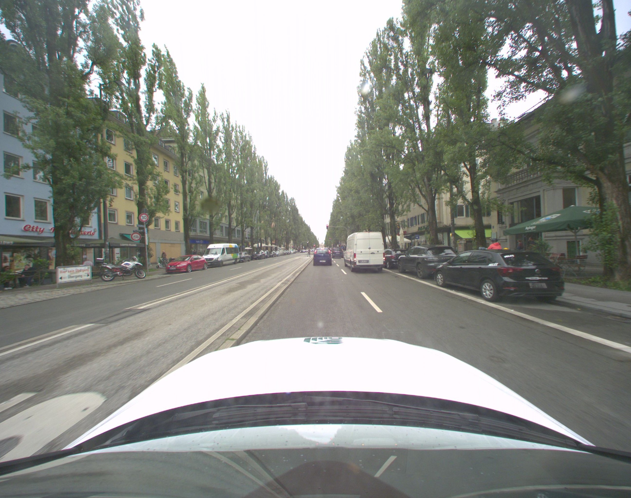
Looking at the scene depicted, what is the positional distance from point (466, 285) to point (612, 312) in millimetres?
2970

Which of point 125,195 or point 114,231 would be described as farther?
point 125,195

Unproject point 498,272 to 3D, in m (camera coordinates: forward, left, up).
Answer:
(6.33, -4.79, -0.67)

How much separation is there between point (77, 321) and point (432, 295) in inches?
374

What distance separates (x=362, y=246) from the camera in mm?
14332

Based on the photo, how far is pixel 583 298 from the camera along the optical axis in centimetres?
629

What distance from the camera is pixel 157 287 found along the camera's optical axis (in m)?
11.2

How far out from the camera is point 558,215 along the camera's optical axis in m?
9.91

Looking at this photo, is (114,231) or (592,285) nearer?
(592,285)

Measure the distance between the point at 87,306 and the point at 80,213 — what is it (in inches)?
448

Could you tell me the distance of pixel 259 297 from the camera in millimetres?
6960

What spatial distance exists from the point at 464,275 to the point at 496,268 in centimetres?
128

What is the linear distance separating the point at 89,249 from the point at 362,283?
22.7 m

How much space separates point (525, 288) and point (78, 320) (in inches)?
430

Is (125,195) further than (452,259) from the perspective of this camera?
Yes

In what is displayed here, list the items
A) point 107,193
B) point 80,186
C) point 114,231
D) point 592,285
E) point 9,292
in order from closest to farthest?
point 592,285, point 9,292, point 80,186, point 107,193, point 114,231

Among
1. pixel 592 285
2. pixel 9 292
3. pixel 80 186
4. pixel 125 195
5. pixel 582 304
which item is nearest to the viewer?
pixel 582 304

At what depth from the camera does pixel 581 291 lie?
22.7ft

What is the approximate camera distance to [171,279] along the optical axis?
48.1ft

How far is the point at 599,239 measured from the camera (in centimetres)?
775

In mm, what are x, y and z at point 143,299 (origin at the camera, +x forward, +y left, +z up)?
(7971, 5961, -1740)

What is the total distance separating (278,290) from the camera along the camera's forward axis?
8.14 m

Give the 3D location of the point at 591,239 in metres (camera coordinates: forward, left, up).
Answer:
(8.15, -9.36, 0.27)
